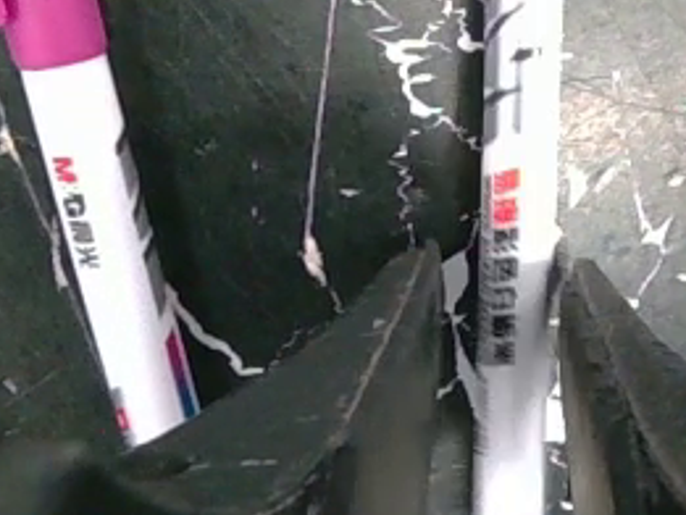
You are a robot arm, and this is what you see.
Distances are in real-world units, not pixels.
**Question:** Length of the straight line joining point (603, 243) and point (592, 358)?
**Answer:** The distance is about 2.1 inches.

**Question:** Length of the straight line joining point (266, 22) and point (490, 19)?
**Answer:** The distance is about 1.2 inches.

**Question:** Length of the straight line joining point (53, 95) and point (469, 482)?
**Answer:** The distance is about 3.4 inches.

**Question:** I want to know how far point (592, 358) is from the camera.
**Answer:** Maybe 4.1 inches.

**Question:** camera to point (266, 22) distance pls
**Answer:** Roughly 5.4 inches.

**Question:** From the camera, how far is point (469, 482)?
**Answer:** Roughly 6.5 inches.

